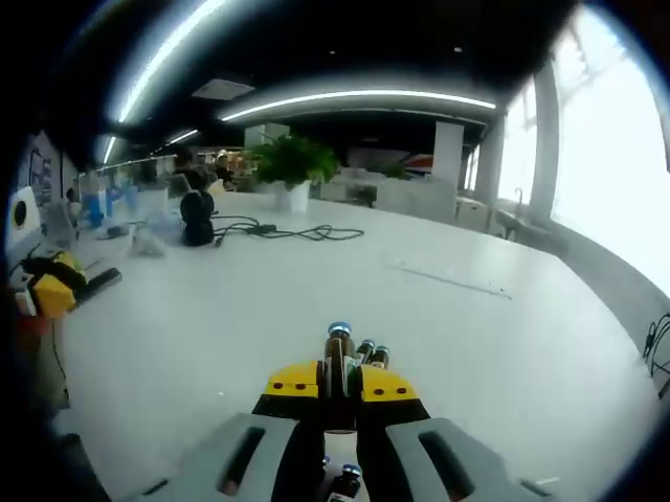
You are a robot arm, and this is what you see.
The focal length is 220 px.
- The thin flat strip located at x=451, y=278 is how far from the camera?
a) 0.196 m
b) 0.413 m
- b
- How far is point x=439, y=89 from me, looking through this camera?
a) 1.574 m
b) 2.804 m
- b
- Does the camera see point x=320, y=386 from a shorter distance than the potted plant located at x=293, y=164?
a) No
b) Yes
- b
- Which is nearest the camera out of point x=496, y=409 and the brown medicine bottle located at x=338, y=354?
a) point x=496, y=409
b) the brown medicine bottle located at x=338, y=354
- b
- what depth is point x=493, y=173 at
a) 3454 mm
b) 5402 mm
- a
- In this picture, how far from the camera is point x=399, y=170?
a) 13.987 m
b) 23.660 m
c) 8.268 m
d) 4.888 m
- d
